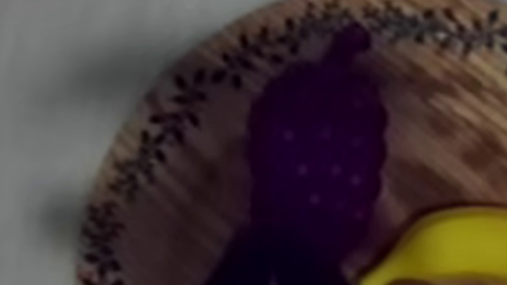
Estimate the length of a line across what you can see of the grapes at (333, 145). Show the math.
True size ≈ 6.0 cm
Edge pixels: (248, 145), (385, 145)
Size in the image = 385 - 248 = 137 px
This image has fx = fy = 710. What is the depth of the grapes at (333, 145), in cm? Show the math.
Depth = focal length × true size / size in the image = 710 × 6.0 / 137 = 31.1 cm
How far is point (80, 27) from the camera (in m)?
0.37
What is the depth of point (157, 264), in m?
0.33
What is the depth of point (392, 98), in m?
0.34
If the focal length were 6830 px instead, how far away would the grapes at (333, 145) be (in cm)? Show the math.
Depth = focal length × true size / size in the image = 6830 × 6.0 / 137 = 299.1 cm
